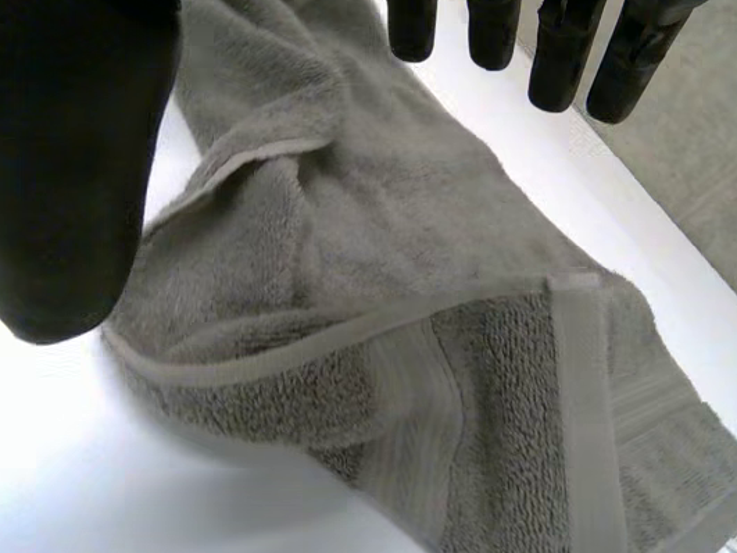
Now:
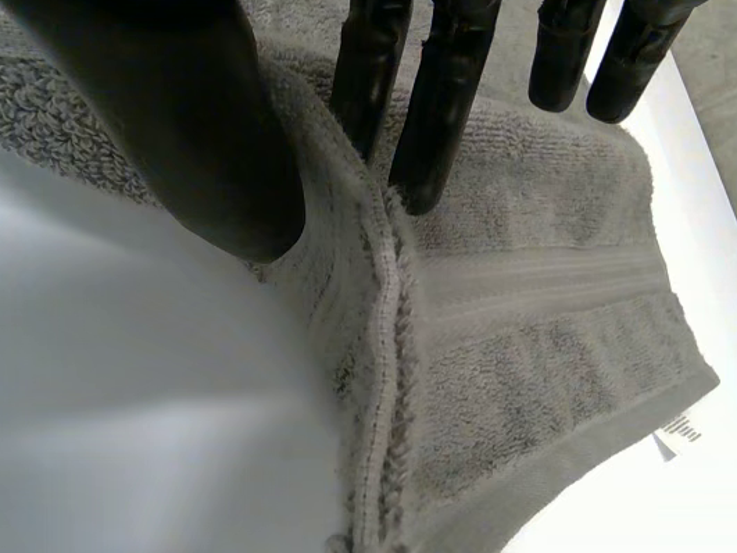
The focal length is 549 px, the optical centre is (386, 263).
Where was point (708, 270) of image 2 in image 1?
[734, 367]
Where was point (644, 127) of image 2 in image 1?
[631, 255]
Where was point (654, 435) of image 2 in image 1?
[727, 547]
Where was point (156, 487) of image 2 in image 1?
out of view
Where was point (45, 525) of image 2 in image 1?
out of view
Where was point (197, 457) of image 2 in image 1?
out of view
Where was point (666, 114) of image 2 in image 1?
[649, 236]
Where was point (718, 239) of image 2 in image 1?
[735, 334]
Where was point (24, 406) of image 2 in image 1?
out of view
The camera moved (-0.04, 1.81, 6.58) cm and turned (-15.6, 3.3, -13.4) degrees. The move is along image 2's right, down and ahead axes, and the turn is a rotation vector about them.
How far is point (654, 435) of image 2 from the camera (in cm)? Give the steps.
Same point in image 1: (727, 547)
Lens distortion: small
With the camera's turn undone = (727, 547) rotated by (15.6, -3.3, 13.4) degrees = (604, 429)
Parallax in x = 604 - 654 = -50 px
Pixels from centre = 604 - 386 = 218 px
Depth = (focal length * move right - pixels from centre * move ahead) / parallax = (549 * (-0.04) - 218 * 6.58) / (-50) = (-21.96 - 1434.44) / (-50) = -1456.4 / (-50) = 29.1 cm
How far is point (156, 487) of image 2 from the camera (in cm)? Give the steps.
Same point in image 1: out of view, so can't triangulate
Estimated depth ≈ 13.3 cm
